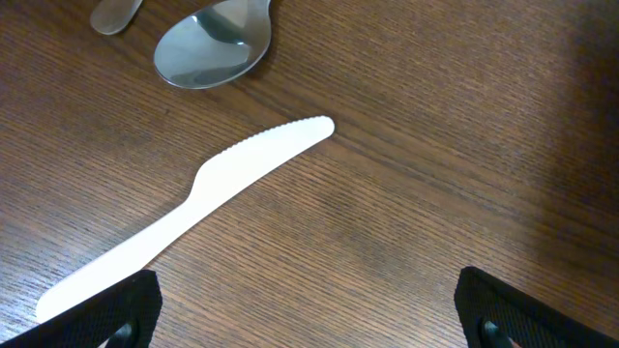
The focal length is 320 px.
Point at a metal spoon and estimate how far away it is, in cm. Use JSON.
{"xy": [211, 47], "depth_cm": 15.0}
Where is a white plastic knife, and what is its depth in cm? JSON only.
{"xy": [242, 164], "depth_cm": 16.0}
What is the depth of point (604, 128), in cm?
16.2
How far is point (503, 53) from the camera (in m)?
0.165
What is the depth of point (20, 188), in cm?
16.3
